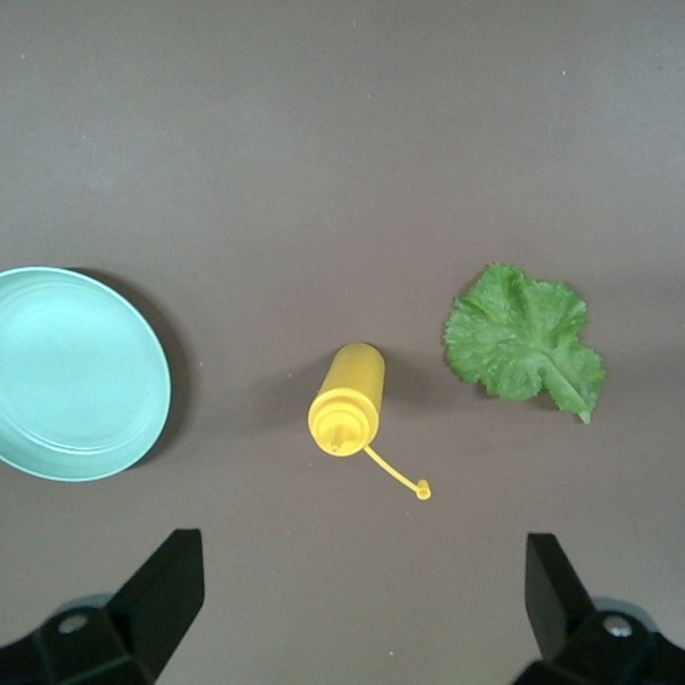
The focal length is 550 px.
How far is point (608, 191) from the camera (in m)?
0.47
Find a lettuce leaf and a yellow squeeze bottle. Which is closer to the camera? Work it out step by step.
Lettuce leaf: at (511, 334), depth: about 49.0 cm
Yellow squeeze bottle: at (343, 417), depth: about 35.7 cm
Compare the depths: 35.7 < 49.0
Answer: yellow squeeze bottle
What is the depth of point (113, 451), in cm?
50.9
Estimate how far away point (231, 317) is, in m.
0.49
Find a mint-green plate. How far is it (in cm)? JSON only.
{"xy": [57, 378], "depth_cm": 49.9}
